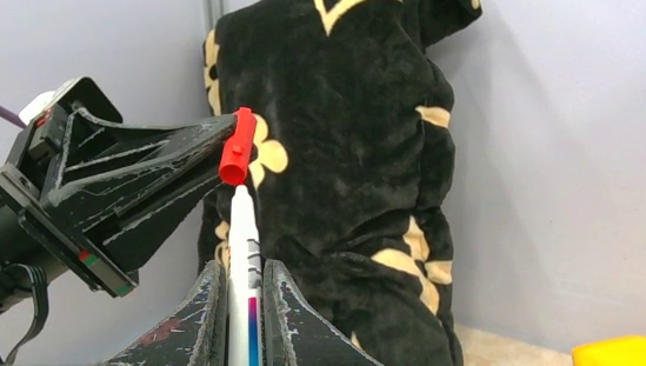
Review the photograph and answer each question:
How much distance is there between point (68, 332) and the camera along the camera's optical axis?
2.320 ft

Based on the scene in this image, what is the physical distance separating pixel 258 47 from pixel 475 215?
15.78 inches

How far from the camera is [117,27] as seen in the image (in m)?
0.722

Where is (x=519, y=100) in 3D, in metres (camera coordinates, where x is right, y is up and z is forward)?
(0.260, 0.110, 0.720)

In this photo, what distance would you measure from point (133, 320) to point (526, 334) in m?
0.614

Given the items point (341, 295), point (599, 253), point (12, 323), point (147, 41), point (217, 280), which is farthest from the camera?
point (147, 41)

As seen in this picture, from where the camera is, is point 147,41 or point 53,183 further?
point 147,41

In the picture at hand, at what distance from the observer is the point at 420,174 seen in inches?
26.02

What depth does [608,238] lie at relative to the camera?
0.699 m

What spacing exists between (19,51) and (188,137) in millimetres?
519

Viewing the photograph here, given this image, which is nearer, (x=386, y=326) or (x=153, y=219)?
(x=153, y=219)

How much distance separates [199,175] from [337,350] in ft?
0.493

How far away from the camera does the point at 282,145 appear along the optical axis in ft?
2.043

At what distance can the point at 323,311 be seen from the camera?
22.41 inches

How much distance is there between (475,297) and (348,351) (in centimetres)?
77.7

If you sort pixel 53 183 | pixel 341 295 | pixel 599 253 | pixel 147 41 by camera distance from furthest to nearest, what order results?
1. pixel 147 41
2. pixel 599 253
3. pixel 341 295
4. pixel 53 183

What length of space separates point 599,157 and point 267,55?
44.2 cm

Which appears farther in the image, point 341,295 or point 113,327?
point 113,327

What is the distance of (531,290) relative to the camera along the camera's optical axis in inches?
30.06

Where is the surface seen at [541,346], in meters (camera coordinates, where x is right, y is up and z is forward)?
(0.312, -0.236, 0.761)

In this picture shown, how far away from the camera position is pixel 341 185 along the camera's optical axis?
605 mm

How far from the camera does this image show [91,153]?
0.817 feet

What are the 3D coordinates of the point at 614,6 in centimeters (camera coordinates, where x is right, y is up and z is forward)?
(34.1, 20.7, 64.6)
